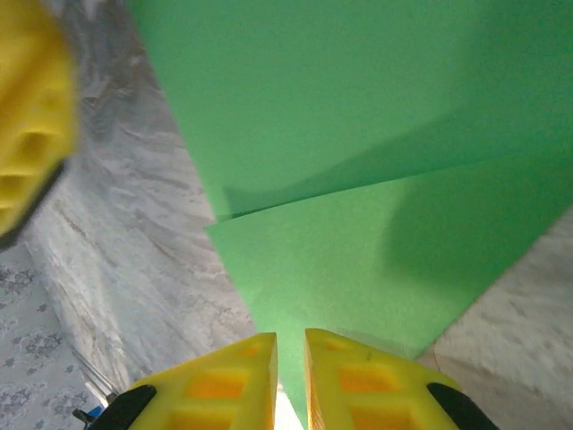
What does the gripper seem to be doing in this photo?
It seems to be handling or folding green paper.
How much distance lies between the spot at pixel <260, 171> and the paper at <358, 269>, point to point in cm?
4.0 centimeters.
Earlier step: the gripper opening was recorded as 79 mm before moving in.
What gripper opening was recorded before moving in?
The recorded gripper opening was 79 mm.
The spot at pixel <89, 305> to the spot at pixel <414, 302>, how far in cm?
37.0 centimeters.
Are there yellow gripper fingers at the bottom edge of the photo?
Yes, there are.
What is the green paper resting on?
It is resting on a grey surface with a marble-like pattern.
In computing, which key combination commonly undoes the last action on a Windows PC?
Ctrl+Z
